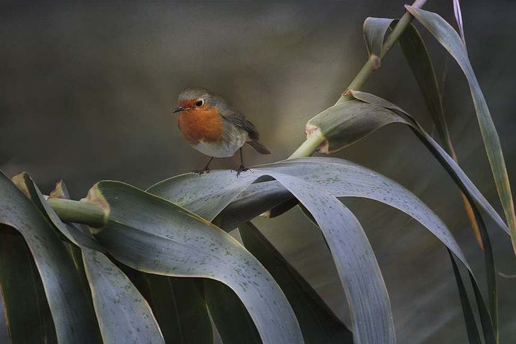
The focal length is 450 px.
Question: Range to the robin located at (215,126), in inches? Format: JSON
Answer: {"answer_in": 20.2}

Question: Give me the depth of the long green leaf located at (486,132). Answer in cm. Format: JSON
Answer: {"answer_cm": 59.9}

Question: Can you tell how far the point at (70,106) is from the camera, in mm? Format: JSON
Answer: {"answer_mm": 528}

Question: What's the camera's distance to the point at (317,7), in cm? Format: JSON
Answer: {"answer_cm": 62.8}

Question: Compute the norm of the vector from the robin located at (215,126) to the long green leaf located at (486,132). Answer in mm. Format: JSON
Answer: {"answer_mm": 353}

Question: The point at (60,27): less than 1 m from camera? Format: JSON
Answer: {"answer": true}

